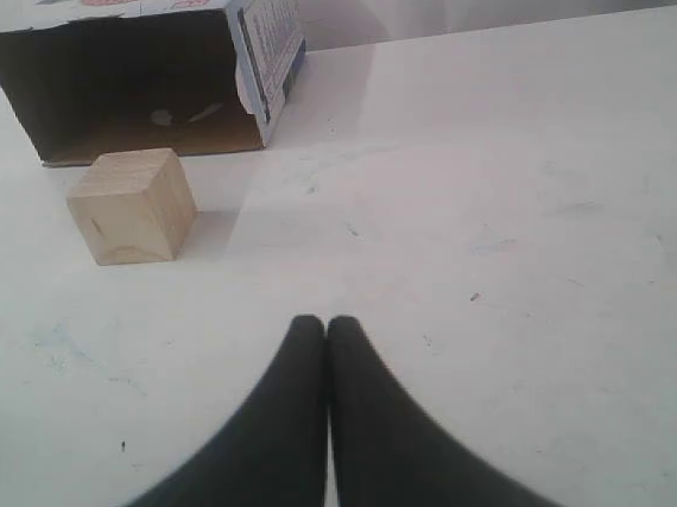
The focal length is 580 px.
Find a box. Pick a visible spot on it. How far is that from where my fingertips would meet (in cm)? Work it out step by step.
Where the fingertips would meet: at (324, 366), depth ≈ 12.0 cm
Box: at (159, 52), depth ≈ 69.5 cm
Ahead = object depth - fingertip depth = 69.5 - 12.0 = 57.5 cm
Right of the fingertips ≈ -18.7 cm
Down from the fingertips ≈ -21.0 cm
Distance = √(ahead² + right² + down²) = √(57.5² + (-18.7)² + (-21.0)²) = 64.0 cm
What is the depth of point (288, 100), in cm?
60.1
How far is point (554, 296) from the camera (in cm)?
33.7
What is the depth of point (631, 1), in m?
0.713
